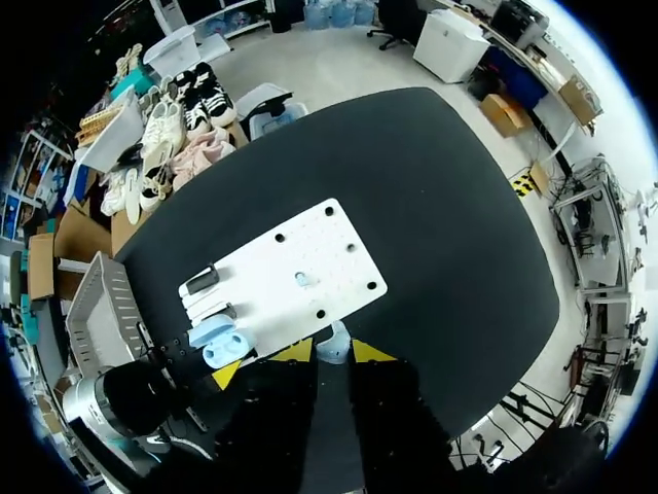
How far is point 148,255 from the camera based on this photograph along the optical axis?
0.31 metres

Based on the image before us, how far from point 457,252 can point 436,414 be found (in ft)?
0.96

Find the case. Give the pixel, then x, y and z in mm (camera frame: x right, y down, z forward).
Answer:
(219, 343), at (-97, 72, 156)

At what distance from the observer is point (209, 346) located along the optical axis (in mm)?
156

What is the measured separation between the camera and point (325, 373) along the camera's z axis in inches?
11.40

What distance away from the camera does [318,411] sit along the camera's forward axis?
0.28m

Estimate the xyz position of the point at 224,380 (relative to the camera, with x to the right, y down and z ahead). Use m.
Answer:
(-0.099, 0.111, 0.157)

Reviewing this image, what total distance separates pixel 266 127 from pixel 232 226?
956 millimetres

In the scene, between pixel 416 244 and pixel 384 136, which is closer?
pixel 416 244

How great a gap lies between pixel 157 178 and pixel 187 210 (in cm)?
41.1

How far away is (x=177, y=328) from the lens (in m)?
0.29

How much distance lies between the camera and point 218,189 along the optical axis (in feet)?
1.06

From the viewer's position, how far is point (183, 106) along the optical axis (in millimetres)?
545

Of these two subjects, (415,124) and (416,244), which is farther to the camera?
(415,124)

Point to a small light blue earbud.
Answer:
(334, 345)

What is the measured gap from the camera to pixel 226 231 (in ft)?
1.03

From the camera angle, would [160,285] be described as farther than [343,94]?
No

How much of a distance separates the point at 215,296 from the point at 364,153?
1.093ft

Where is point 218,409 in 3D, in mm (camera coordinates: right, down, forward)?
(-202, 265, 274)
